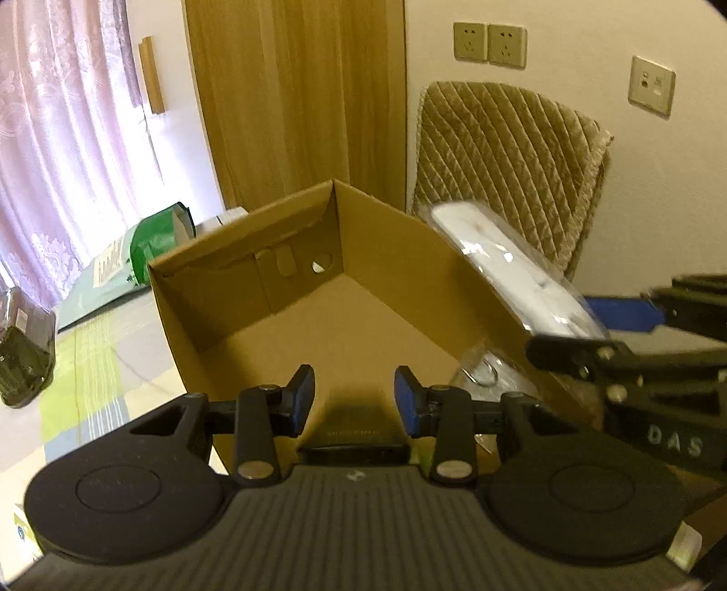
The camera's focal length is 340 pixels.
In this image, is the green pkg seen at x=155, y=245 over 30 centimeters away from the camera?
yes
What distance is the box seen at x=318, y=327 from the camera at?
approx. 36.5 centimeters
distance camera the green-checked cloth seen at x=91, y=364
approx. 33.1 centimeters
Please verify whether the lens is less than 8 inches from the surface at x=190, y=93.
no
